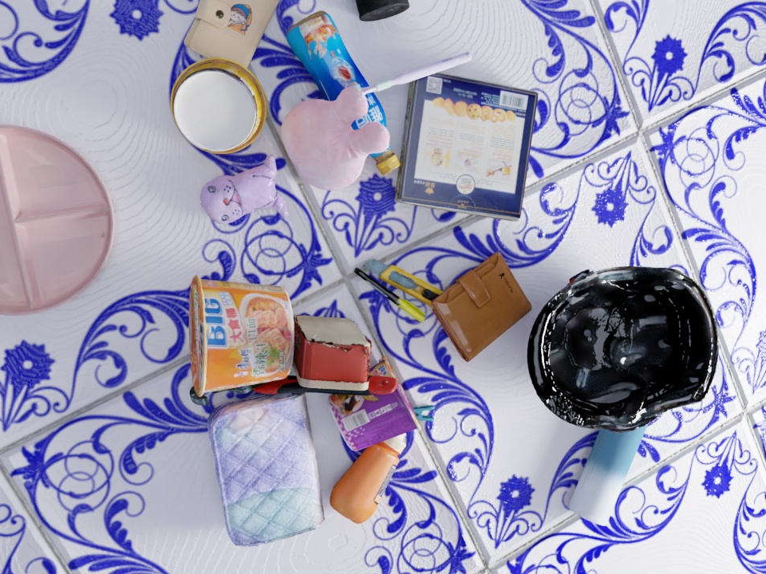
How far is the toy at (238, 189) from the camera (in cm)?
95.2
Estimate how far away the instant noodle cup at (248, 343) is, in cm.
92.3
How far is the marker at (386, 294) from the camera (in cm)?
102.8
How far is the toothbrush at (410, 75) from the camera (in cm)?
95.3
